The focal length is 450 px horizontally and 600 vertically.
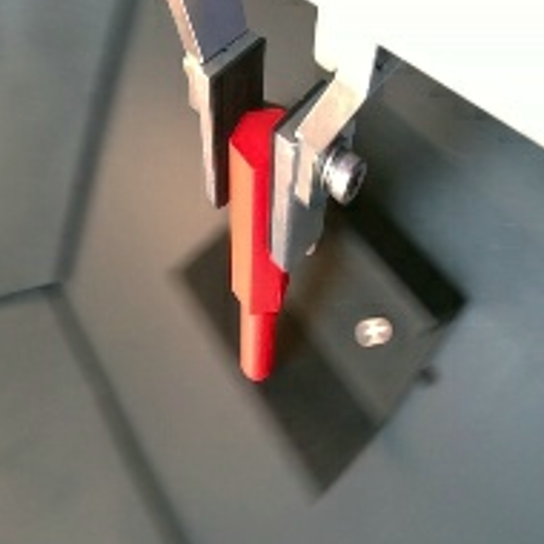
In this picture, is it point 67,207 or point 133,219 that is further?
point 67,207

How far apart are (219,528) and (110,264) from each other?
17.4cm

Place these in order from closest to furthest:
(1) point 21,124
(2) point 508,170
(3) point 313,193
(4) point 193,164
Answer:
(3) point 313,193
(2) point 508,170
(4) point 193,164
(1) point 21,124

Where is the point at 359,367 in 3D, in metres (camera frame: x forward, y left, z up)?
(0.217, -0.042, -0.035)

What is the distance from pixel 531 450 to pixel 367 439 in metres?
0.065

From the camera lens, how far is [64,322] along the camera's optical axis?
394 mm

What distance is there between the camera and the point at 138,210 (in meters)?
0.324

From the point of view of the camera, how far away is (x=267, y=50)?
0.249 metres

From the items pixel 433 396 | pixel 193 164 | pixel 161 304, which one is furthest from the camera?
pixel 161 304

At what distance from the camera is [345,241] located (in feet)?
0.565

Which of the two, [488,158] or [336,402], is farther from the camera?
[336,402]

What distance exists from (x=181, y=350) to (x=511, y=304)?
0.660 feet

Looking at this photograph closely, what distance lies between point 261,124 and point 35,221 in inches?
11.90

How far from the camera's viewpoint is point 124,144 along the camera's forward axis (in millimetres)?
329

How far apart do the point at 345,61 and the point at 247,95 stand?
4.7 cm

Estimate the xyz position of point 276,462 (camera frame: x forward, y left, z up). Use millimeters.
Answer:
(261, -2, -85)

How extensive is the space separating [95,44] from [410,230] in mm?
243

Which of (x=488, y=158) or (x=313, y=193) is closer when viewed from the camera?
(x=313, y=193)

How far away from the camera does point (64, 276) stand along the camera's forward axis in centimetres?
39.8

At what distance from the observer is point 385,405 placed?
0.211 metres

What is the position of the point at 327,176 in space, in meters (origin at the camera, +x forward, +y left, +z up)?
(0.110, -0.013, 0.017)

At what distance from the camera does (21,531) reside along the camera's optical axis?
0.324 meters

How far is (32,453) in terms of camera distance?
0.347 meters
